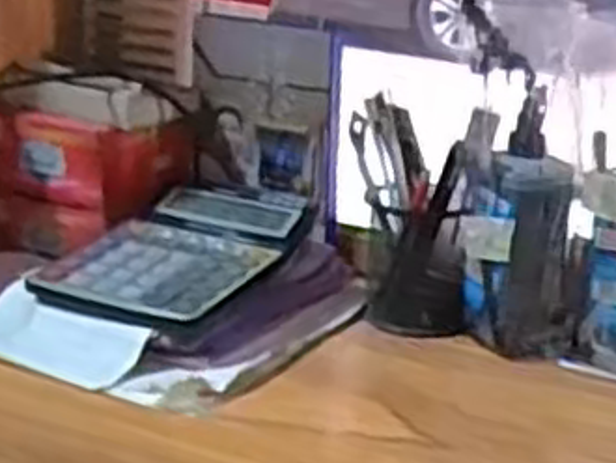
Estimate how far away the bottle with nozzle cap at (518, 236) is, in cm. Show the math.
Opposite edges: (535, 83), (520, 357)
Real span ≈ 19.2 cm
Span in the image = √((535 − 520)² + (357 − 83)²) = 274 px
Focal length ≈ 1190 px
Distance from the camera = focal length × real span ÷ span in the image = 1190 × 19.2 ÷ 274 = 83.4 cm
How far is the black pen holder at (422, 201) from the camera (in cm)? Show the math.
Opposite edges: (474, 108), (438, 336)
Real span ≈ 17.0 cm
Span in the image = √((474 − 438)² + (336 − 108)²) = 231 px
Distance from the camera = focal length × real span ÷ span in the image = 1190 × 17.0 ÷ 231 = 87.6 cm
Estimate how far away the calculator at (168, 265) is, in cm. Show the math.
Opposite edges: (26, 281), (309, 205)
Real span ≈ 20.8 cm
Span in the image = √((309 − 26)² + (281 − 205)²) = 293 px
Distance from the camera = focal length × real span ÷ span in the image = 1190 × 20.8 ÷ 293 = 84.5 cm
